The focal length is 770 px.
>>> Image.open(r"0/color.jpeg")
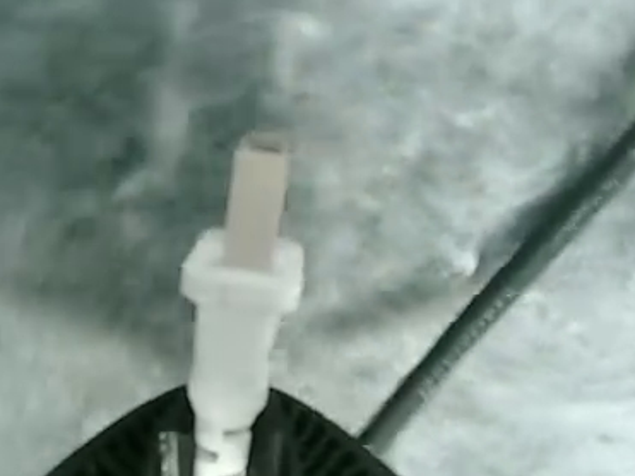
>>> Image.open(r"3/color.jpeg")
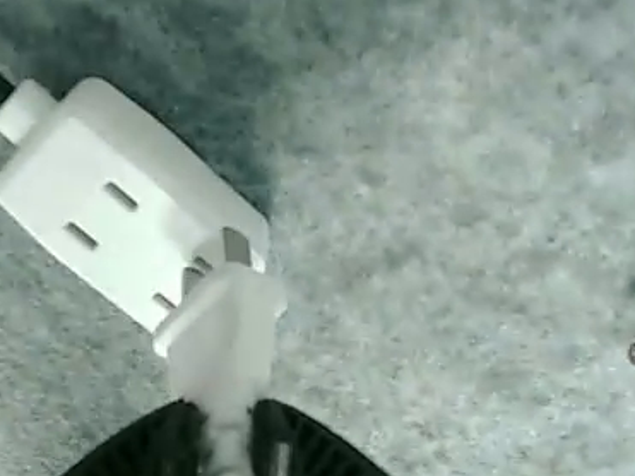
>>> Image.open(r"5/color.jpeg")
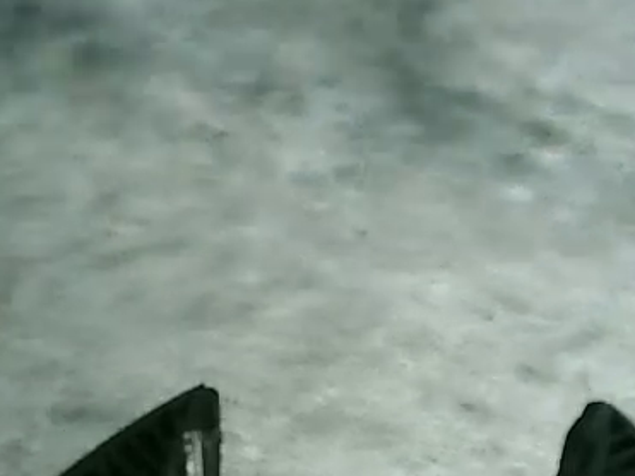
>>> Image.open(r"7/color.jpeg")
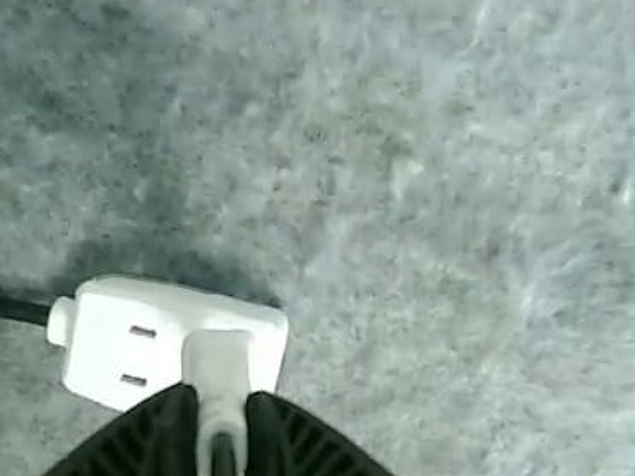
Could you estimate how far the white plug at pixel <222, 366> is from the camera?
around 0.133 meters

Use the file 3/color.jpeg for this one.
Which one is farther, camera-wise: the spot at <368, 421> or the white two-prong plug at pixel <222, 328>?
the spot at <368, 421>

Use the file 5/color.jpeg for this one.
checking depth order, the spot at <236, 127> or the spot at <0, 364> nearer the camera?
the spot at <236, 127>

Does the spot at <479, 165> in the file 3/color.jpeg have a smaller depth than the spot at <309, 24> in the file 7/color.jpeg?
yes

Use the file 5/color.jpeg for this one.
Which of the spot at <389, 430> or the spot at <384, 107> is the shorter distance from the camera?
the spot at <384, 107>

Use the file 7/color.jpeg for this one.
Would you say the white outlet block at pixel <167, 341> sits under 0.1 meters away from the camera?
no

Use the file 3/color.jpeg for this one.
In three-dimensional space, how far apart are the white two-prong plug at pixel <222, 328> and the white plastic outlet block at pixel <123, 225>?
around 0.034 meters

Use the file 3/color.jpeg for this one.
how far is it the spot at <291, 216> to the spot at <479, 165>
around 0.039 meters

